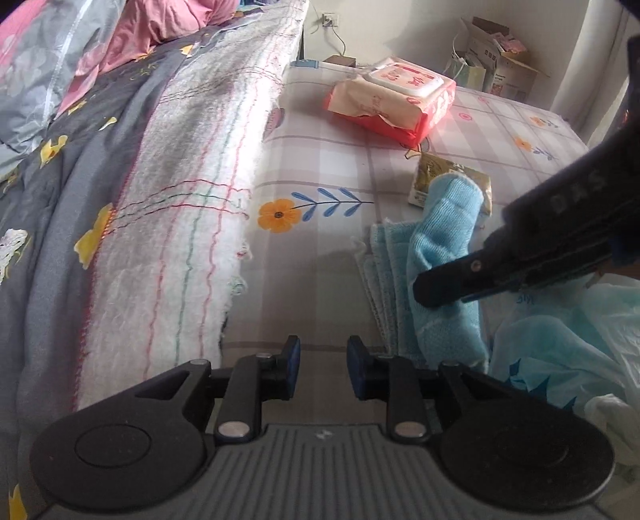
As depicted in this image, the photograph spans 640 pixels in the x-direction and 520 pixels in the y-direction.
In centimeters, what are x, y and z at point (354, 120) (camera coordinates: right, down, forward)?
(3.7, -17.7, 31.5)

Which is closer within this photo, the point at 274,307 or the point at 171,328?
the point at 171,328

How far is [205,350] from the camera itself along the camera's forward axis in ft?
0.442

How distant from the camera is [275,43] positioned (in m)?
0.410

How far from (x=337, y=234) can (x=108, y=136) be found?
1.061ft

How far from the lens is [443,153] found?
0.310 meters

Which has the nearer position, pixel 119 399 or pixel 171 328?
pixel 119 399

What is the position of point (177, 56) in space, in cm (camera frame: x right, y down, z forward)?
(-26.7, -39.8, 39.2)

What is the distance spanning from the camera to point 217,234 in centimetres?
17.1

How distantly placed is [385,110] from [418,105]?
0.037 m

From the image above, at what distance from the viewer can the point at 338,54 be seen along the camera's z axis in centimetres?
146.2

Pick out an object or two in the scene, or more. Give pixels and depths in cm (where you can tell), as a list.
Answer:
- blue cloth (444, 248): 17.1 cm
- gold tissue pack (433, 171)
- desk (320, 159): 28.4 cm
- red wipes pack (395, 100): 27.6 cm

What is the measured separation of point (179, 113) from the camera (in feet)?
0.947

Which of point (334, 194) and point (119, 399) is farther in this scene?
point (334, 194)

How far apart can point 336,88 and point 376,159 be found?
0.101 m

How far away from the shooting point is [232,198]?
0.637ft

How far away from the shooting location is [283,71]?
1.233ft

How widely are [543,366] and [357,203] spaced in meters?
0.202
